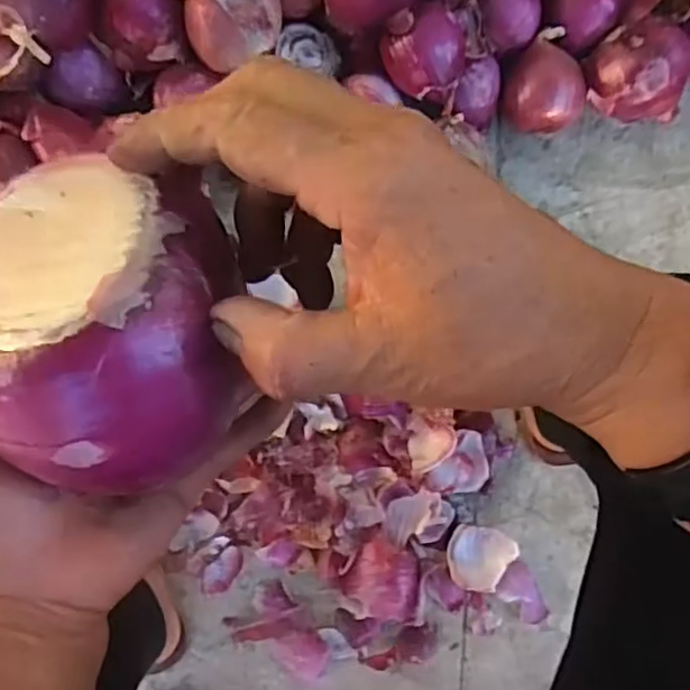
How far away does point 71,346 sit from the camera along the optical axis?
0.590 feet

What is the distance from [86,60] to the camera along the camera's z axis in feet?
2.138

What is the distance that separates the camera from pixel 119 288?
182 mm

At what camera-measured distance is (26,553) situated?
0.224 meters

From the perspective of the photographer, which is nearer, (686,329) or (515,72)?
(686,329)

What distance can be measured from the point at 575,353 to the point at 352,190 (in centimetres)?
7.3

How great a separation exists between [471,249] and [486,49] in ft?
1.930

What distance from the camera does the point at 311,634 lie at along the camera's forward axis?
2.307 feet

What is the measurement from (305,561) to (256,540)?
57mm

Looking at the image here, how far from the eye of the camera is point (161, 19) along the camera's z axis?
0.605m

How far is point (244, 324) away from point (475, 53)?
591mm

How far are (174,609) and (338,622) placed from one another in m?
0.170

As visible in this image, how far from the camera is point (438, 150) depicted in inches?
7.12

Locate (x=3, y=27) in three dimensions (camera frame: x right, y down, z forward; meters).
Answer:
(-0.275, -0.254, 0.566)

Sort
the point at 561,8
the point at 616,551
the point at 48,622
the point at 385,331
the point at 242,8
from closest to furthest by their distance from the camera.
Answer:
the point at 385,331, the point at 48,622, the point at 616,551, the point at 242,8, the point at 561,8

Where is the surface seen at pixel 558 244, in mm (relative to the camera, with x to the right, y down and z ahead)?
(58, -27, 190)

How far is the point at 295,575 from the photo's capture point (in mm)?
715

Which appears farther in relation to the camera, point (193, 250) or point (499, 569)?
point (499, 569)

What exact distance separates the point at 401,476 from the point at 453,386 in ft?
1.720

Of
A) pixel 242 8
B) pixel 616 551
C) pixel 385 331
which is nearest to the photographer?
pixel 385 331

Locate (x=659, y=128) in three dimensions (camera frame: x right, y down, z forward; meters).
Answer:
(0.326, -0.223, 0.735)

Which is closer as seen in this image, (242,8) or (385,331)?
(385,331)

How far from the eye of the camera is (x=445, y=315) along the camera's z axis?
0.582ft
